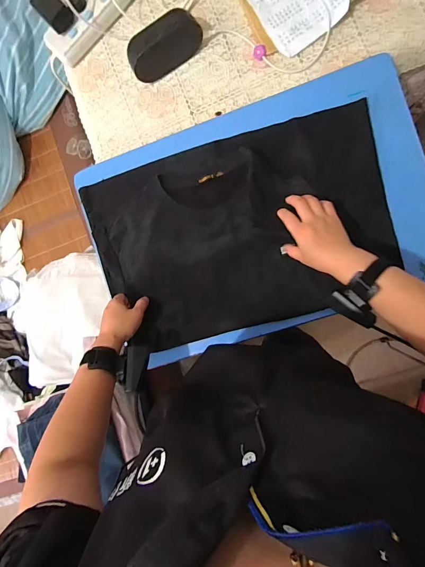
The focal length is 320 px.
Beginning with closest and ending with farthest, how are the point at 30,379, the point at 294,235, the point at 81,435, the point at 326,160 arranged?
the point at 81,435 → the point at 294,235 → the point at 326,160 → the point at 30,379

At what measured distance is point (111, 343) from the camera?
0.496 m

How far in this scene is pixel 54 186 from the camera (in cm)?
100.9

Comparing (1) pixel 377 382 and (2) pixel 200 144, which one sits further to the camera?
(1) pixel 377 382

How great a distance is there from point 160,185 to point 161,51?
229 millimetres

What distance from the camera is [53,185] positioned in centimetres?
100.9

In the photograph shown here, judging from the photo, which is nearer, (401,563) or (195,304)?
(401,563)

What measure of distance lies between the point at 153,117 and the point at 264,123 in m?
0.215

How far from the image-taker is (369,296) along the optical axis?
1.377 ft

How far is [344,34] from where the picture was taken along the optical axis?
1.880 ft

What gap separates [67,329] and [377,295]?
0.679m

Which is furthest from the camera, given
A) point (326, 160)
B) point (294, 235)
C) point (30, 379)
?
point (30, 379)

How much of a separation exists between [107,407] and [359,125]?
0.598 metres

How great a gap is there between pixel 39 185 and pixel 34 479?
91.9 centimetres

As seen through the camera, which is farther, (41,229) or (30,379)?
(41,229)

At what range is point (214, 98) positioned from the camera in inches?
23.77

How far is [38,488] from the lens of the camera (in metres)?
0.336

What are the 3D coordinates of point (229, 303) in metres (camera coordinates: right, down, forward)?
(0.031, 0.037, 0.590)

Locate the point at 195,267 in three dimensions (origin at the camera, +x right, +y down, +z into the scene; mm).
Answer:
(-30, -29, 588)

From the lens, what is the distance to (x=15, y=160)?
0.967m

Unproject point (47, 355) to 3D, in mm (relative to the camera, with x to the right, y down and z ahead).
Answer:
(-395, 173, 771)

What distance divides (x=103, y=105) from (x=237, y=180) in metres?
0.315

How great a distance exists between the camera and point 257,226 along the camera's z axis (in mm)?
568
